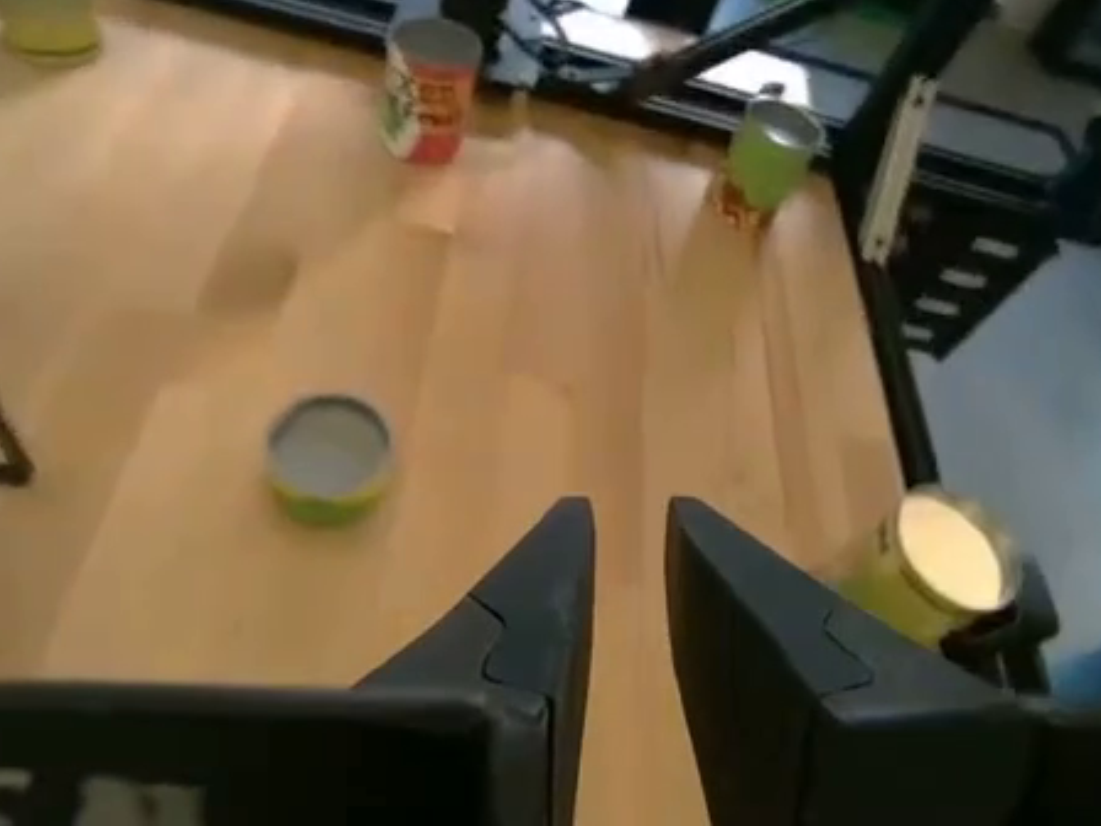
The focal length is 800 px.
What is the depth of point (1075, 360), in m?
2.161
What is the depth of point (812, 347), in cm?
59.9
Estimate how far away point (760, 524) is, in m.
0.492
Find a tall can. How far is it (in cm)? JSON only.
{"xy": [47, 38], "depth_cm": 56.0}
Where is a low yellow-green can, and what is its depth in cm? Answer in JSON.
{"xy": [328, 443], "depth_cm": 41.8}
